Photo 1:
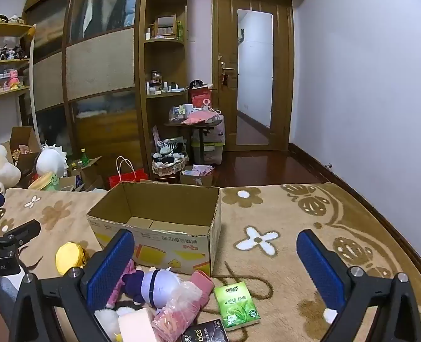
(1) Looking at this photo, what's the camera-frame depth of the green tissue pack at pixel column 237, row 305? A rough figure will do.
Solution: about 0.23 meters
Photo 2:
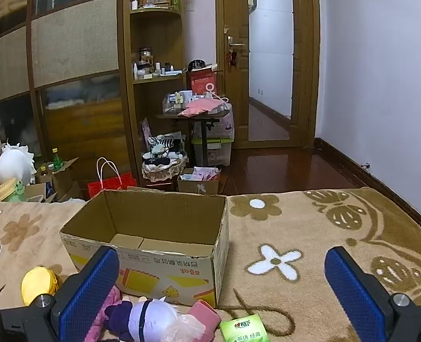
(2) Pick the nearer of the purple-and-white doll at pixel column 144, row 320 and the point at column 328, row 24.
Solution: the purple-and-white doll at pixel column 144, row 320
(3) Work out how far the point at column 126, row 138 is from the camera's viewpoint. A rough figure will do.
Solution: about 1.43 meters
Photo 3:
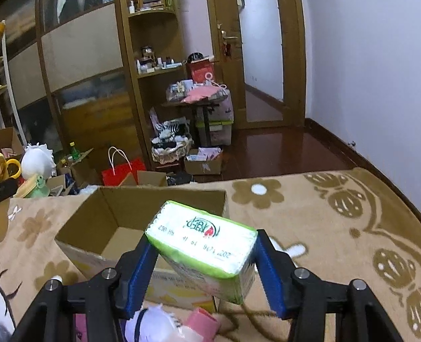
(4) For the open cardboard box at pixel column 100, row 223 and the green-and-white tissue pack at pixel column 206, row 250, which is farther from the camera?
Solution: the open cardboard box
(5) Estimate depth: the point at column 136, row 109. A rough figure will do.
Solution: about 1.26 meters
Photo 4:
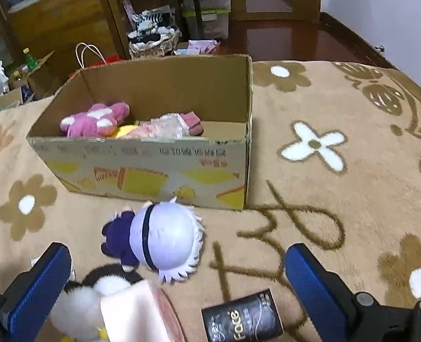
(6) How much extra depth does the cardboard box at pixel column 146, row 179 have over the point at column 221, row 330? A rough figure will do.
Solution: about 0.07 meters
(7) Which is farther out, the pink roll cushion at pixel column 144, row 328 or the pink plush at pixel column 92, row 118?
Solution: the pink plush
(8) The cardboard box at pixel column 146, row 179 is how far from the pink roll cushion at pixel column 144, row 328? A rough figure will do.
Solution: about 0.15 meters
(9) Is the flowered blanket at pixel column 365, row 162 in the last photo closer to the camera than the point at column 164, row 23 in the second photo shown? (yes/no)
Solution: yes
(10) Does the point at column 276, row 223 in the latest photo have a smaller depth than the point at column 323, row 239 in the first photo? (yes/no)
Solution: yes
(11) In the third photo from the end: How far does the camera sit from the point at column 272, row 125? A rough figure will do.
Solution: about 2.16 meters
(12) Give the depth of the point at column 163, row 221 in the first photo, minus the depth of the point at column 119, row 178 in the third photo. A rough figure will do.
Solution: -0.45 meters
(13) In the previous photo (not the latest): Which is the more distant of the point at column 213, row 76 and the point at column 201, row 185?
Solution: the point at column 213, row 76
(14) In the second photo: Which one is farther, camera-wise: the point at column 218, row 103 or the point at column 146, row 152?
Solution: the point at column 146, row 152
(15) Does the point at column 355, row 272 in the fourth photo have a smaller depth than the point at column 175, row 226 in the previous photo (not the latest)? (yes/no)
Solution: no
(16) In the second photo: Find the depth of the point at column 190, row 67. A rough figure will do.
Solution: about 1.71 meters
